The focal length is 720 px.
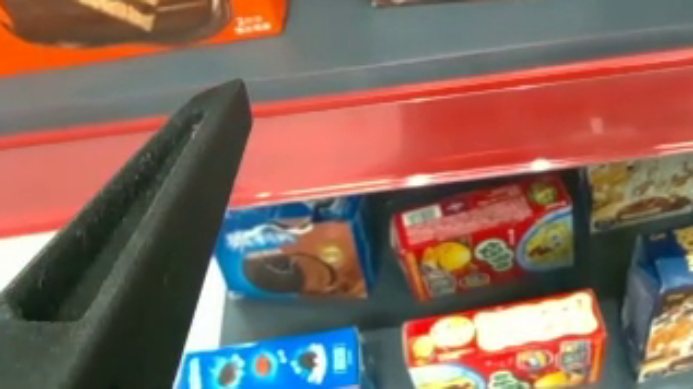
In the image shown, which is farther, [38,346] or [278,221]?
[278,221]

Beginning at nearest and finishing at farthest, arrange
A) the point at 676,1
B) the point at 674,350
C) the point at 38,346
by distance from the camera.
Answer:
the point at 38,346 → the point at 676,1 → the point at 674,350

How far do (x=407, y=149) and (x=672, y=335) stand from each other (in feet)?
1.04

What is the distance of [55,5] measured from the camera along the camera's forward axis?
0.25 meters

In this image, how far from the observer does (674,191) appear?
55.9 centimetres

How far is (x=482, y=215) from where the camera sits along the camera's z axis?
539 mm

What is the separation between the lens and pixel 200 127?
0.12m

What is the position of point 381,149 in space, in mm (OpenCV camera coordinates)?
(13, -16, 253)

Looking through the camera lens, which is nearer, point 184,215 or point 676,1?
point 184,215

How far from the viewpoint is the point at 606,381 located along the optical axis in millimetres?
521

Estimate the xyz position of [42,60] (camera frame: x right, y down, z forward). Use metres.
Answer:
(-0.104, -0.048, 0.270)

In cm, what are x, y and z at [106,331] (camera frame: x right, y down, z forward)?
(-2.6, 1.5, 8.6)

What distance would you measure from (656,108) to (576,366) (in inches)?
12.40

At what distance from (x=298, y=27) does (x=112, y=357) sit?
7.37 inches

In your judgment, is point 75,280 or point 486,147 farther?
point 486,147

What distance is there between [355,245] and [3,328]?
495mm

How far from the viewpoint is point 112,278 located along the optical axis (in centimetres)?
9.1

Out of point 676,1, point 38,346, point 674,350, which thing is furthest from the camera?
point 674,350

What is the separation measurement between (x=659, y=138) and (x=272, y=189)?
0.14m

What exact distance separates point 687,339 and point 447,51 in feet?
1.14

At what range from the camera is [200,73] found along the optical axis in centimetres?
25.5

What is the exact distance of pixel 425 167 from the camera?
256 millimetres

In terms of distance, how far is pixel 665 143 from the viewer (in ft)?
0.81
